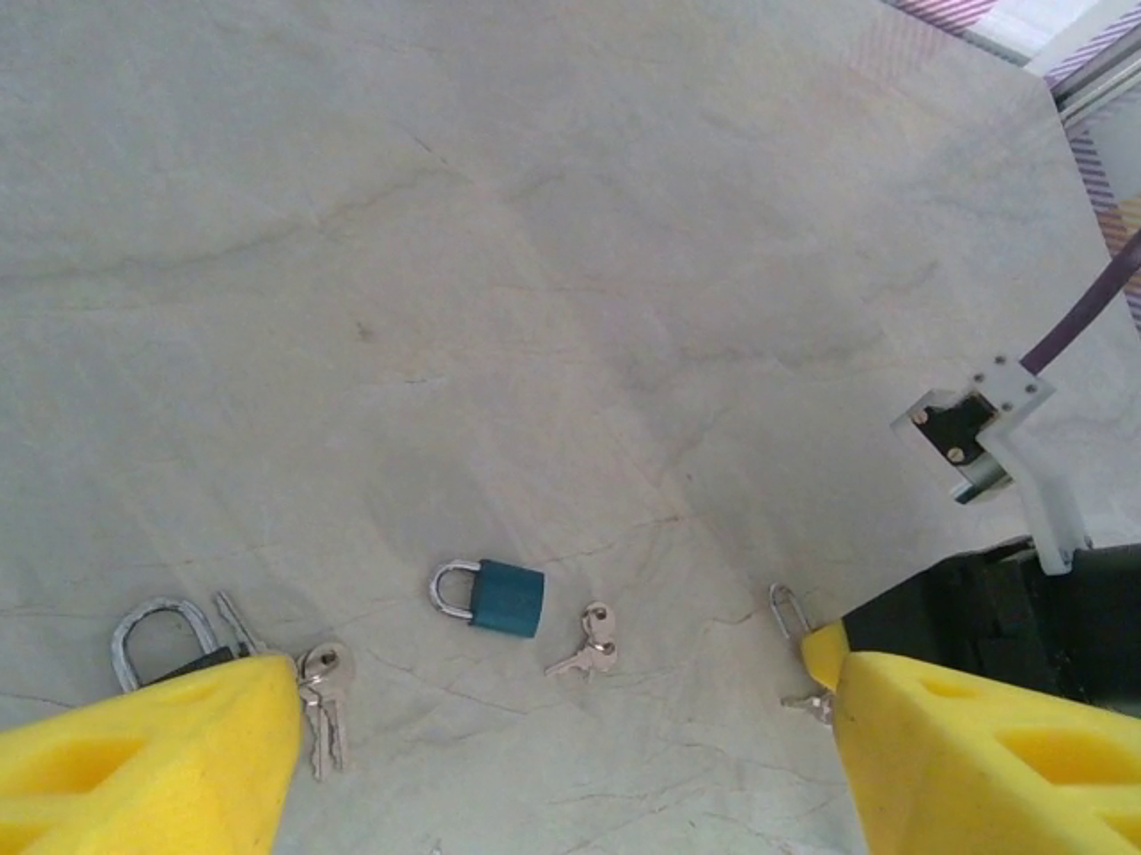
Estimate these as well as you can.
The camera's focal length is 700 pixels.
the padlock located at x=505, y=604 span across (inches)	0.9
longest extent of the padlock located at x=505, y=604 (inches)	1.6
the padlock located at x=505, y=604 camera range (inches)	9.9
